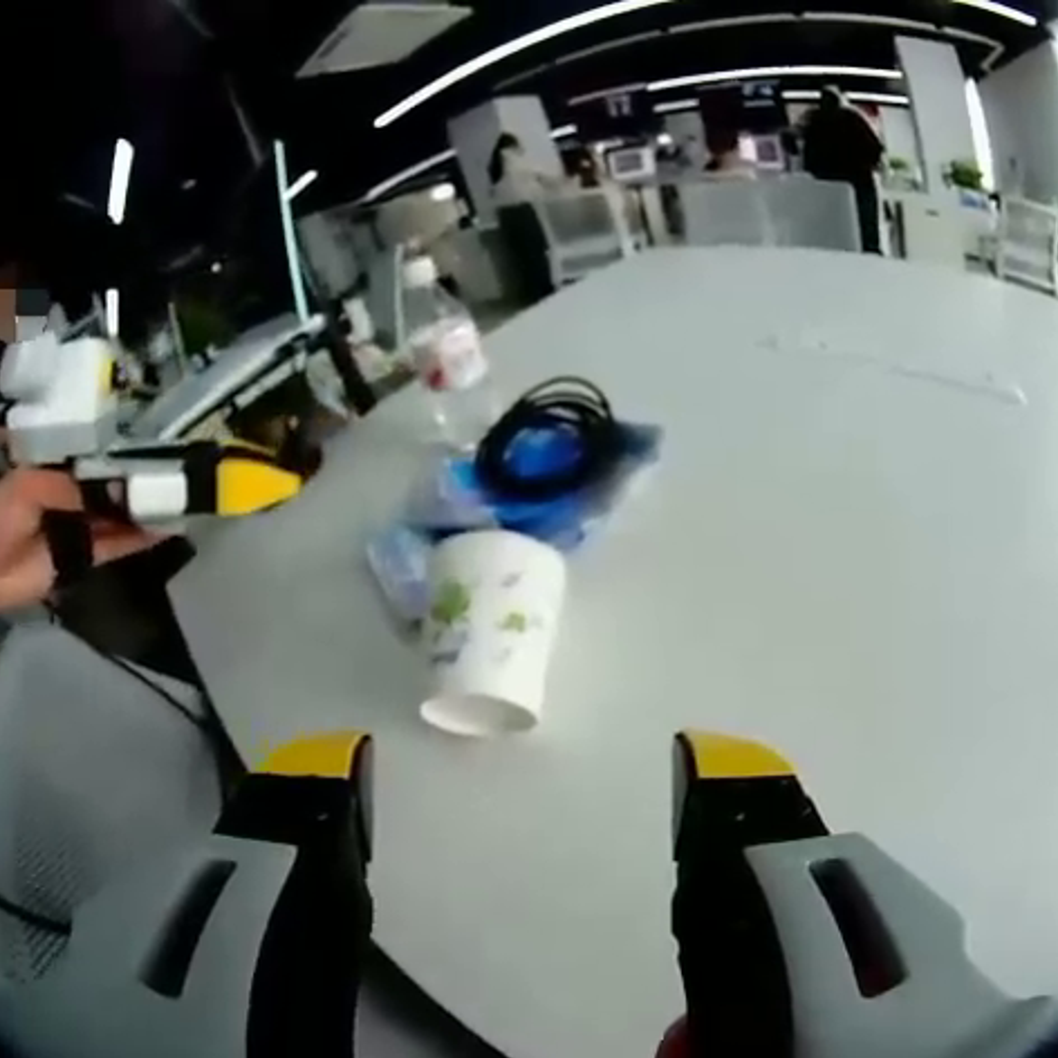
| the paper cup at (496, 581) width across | 6 cm |
